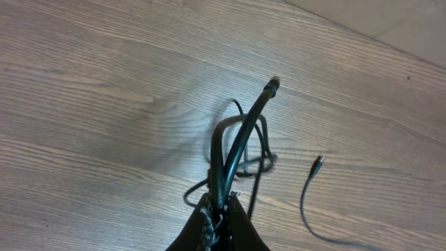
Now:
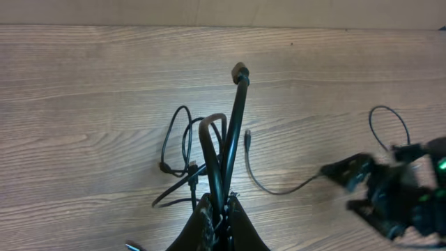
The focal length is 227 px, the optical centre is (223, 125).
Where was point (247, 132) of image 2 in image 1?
[320, 160]
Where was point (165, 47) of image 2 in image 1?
[272, 26]
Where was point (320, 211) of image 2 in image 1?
out of view
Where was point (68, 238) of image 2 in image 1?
[102, 202]
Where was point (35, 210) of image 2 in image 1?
[78, 161]
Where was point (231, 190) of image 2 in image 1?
[280, 216]
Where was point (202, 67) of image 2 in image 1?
[303, 67]
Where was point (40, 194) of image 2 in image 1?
[88, 146]
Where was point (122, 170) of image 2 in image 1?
[178, 152]
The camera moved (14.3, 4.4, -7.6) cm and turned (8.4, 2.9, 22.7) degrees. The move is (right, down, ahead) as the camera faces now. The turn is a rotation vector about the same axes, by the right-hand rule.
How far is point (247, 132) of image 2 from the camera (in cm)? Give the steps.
Same point in image 1: (320, 160)
Lens distortion: small
Without the rotation = (320, 160) rotated by (-8.4, -2.9, -22.7) degrees = (321, 154)
Shift in x = 321 − 247 = 74 px
Pixels from centre = 321 − 223 = 98 px
Depth = (focal length × move right − pixels from centre × move ahead) ÷ shift = (227 × 14.3 − 98 × (-7.6)) ÷ 74 = (3246.1 − (-744.8)) ÷ 74 = 3990.9 ÷ 74 = 53.9 cm
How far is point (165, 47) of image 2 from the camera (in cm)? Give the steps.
Same point in image 1: (272, 26)
Lens distortion: small
Without the rotation = (272, 26) rotated by (-8.4, -2.9, -22.7) degrees = (225, 55)
Shift in x = 225 − 165 = 60 px
Pixels from centre = 225 − 223 = 2 px
Depth = (focal length × move right − pixels from centre × move ahead) ÷ shift = (227 × 14.3 − 2 × (-7.6)) ÷ 60 = (3246.1 − (-15.2)) ÷ 60 = 3261.3 ÷ 60 = 54.4 cm
